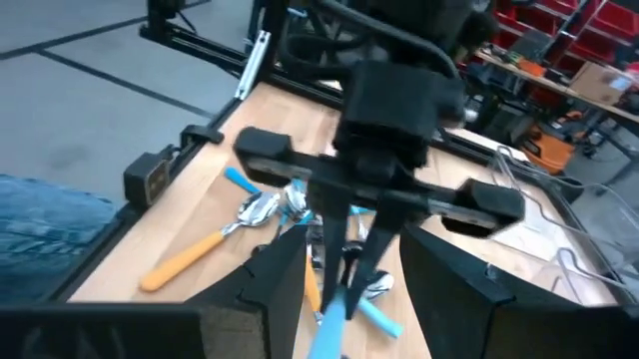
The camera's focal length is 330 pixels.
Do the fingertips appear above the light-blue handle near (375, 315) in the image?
yes
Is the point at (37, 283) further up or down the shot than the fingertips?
down
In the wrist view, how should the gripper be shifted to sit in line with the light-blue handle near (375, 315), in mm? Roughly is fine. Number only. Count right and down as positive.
[49, 204]
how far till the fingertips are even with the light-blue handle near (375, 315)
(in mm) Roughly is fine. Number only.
181
